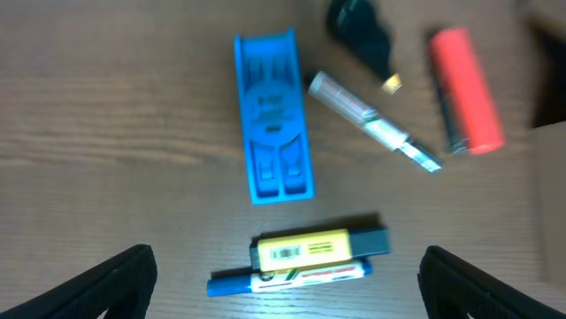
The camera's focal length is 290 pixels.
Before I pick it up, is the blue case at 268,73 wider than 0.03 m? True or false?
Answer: True
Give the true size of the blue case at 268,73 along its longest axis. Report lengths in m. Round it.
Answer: 0.15 m
